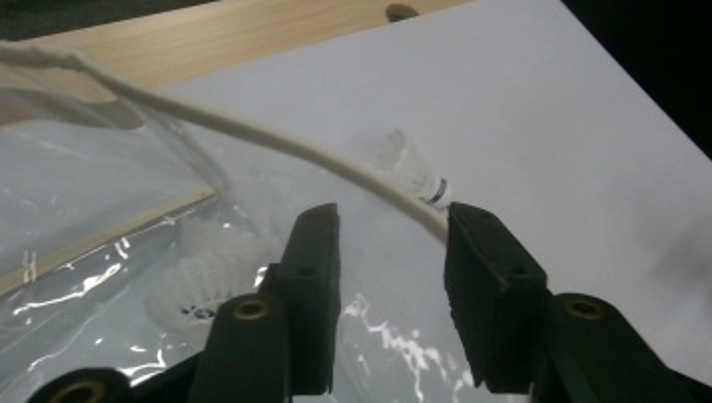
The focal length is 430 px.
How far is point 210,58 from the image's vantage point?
428 mm

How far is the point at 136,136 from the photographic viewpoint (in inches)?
13.82

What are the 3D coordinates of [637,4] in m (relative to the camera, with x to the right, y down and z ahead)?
(0.416, -0.290, 0.648)

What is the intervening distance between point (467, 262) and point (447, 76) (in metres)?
0.439

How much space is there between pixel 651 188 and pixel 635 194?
0.030 meters

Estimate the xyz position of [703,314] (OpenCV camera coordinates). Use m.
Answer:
(0.361, 0.118, 0.448)

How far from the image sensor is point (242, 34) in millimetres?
455

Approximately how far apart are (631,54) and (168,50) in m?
0.636

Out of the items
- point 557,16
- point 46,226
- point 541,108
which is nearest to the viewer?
point 46,226

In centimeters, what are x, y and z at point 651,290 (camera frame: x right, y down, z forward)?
(30.3, 9.1, 44.1)

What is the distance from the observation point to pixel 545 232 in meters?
0.434

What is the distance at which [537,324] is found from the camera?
7.4 centimetres

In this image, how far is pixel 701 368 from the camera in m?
0.417

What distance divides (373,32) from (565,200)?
0.905 ft

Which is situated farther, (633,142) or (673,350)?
(633,142)

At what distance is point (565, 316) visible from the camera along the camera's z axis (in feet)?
0.224

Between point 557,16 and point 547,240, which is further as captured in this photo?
point 557,16

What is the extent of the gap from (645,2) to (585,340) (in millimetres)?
768

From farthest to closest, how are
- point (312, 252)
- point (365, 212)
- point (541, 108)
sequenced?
point (541, 108) > point (365, 212) > point (312, 252)

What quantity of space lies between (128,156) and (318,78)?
19.0cm

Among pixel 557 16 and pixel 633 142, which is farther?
pixel 557 16

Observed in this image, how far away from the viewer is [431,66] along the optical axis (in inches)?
19.28

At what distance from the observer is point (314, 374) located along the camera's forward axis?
0.077 metres
